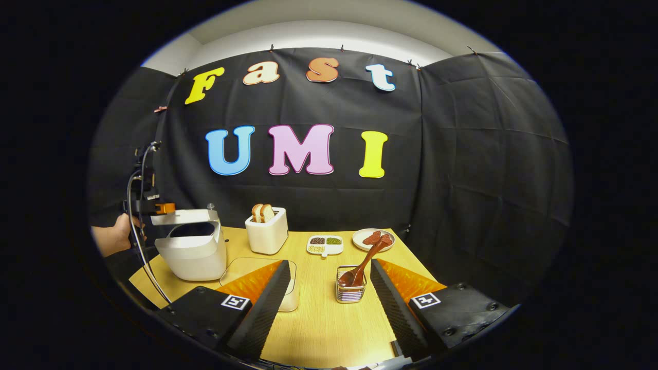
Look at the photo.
Farther one, the wooden spoon at x=362, y=264 or the sectioned dish at x=325, y=245? Tell me briefly.
Probably the sectioned dish.
Farther one, the chopstick holder at x=351, y=289 or the surface at x=324, y=139? Tell me briefly.
Probably the surface at x=324, y=139.
Farther one, the toaster at x=267, y=231 or the surface at x=442, y=97? Tell me briefly.
Probably the surface at x=442, y=97.
Farther one, the surface at x=431, y=129 or the surface at x=222, y=100? Tell me briefly.
Probably the surface at x=431, y=129.
